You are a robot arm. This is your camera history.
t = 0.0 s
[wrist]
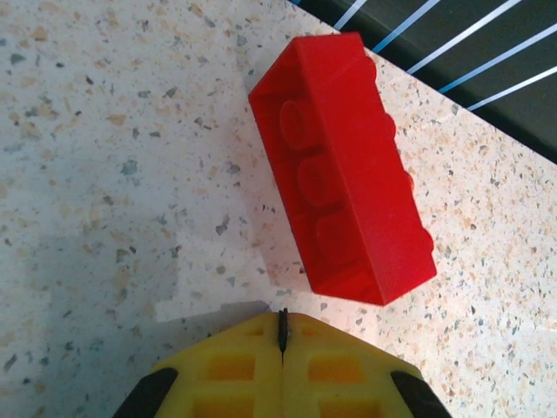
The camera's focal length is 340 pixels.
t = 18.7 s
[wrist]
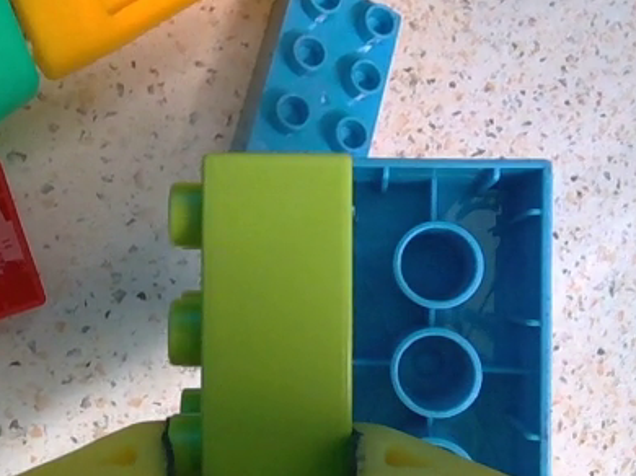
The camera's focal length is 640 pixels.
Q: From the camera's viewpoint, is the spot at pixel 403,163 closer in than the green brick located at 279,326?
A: No
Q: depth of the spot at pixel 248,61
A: Around 17.5 centimetres
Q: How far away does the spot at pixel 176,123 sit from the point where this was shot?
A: Around 16.5 centimetres
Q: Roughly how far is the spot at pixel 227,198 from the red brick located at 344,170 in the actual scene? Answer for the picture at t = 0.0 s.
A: Around 3.5 centimetres
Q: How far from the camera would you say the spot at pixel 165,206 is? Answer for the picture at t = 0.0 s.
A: Around 8.9 centimetres
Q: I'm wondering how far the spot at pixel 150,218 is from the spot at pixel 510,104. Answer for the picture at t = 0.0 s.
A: Around 15.2 centimetres
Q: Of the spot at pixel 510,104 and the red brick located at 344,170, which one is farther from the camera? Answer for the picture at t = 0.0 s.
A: The spot at pixel 510,104
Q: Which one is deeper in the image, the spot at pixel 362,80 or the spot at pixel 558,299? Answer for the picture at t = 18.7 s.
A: The spot at pixel 558,299
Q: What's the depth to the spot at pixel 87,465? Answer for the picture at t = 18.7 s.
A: Around 7.4 centimetres
